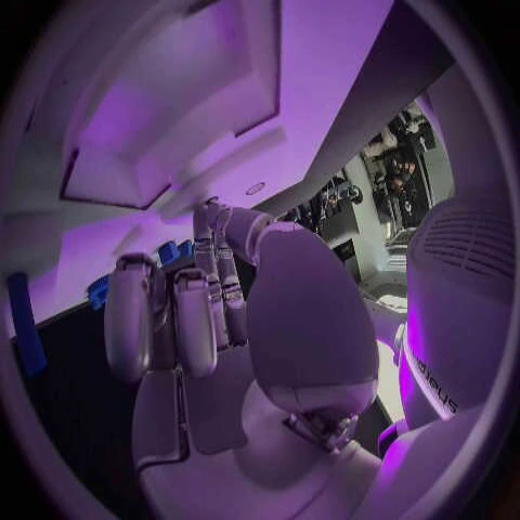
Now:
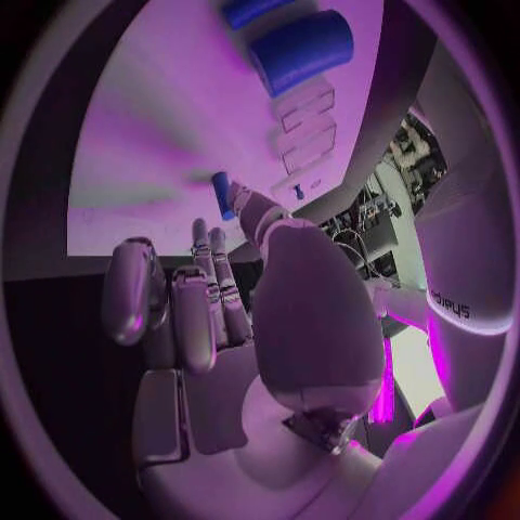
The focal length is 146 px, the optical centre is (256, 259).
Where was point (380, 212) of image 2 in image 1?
[343, 200]
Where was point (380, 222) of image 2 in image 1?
[342, 209]
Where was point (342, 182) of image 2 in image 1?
[304, 177]
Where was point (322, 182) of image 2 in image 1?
[269, 182]
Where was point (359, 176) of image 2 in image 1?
[328, 169]
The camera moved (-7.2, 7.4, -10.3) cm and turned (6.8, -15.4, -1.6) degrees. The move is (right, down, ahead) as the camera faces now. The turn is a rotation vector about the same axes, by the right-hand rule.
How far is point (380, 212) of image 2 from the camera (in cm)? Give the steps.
Match in image 1: (343, 200)
Lens distortion: too large to triangulate
Depth ≈ 115.1 cm
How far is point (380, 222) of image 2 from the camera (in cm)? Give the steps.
Match in image 1: (342, 209)
Lens distortion: too large to triangulate
Depth ≈ 115.8 cm
